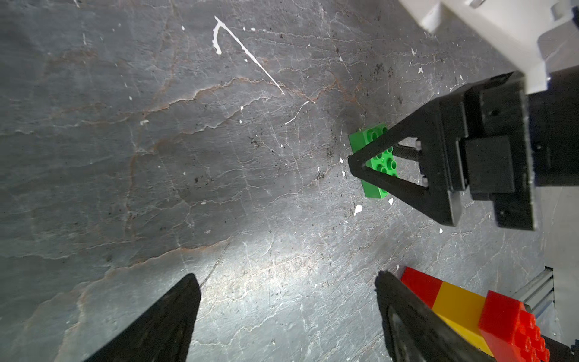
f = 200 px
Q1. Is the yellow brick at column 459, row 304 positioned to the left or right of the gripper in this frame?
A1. right

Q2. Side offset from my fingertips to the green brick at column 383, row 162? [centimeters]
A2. right by 8.6

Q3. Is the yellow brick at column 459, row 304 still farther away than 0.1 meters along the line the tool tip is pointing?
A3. Nope

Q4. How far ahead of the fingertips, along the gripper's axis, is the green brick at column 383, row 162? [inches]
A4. 4.2

